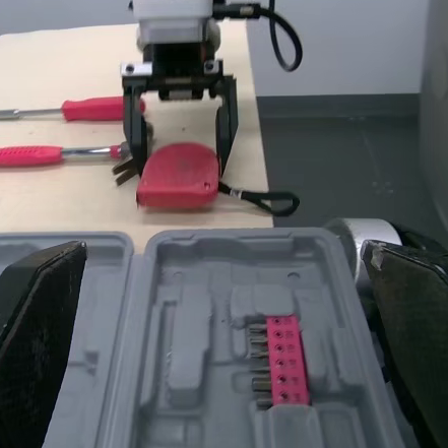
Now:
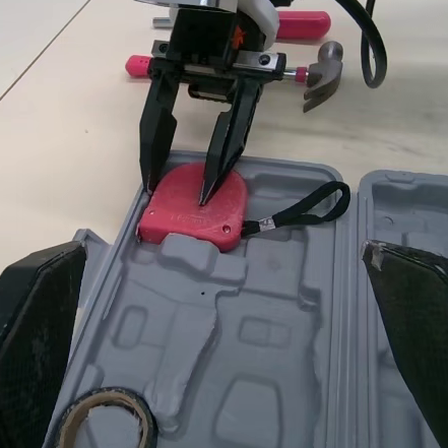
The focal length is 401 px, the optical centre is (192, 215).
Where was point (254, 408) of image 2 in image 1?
out of view
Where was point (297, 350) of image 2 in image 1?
[78, 421]
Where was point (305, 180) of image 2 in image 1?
[102, 249]
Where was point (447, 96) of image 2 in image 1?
[240, 157]
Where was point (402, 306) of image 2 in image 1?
on the gripper
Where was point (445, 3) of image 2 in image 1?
[243, 81]
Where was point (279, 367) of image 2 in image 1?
[59, 442]
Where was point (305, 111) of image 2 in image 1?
[119, 184]
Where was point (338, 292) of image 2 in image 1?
[118, 353]
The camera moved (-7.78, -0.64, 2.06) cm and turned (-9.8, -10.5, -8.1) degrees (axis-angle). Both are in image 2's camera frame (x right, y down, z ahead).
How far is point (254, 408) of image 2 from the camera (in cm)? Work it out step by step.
Match in image 1: out of view, so can't triangulate
Depth by eye ≈ 17.4 cm
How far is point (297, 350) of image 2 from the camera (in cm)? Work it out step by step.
Match in image 1: (78, 421)
Lens distortion: small
Corrected for the turn = (78, 421) rotated by (9.8, 10.5, 8.1) degrees = (139, 324)
Parallax in x = 139 − 297 = -158 px
Pixels from centre = 139 − 192 = -53 px
Depth = (focal length × move right − pixels from centre × move ahead) ÷ parallax = (401 × (-7.78) − (-53) × 2.06) ÷ (-158) = (-3119.78 − (-109.18)) ÷ (-158) = -3010.6 ÷ (-158) = 19.1 cm
